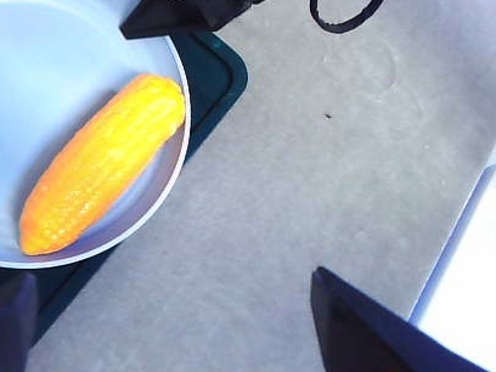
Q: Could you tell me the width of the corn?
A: 1.8 inches
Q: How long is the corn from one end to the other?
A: 5.6 inches
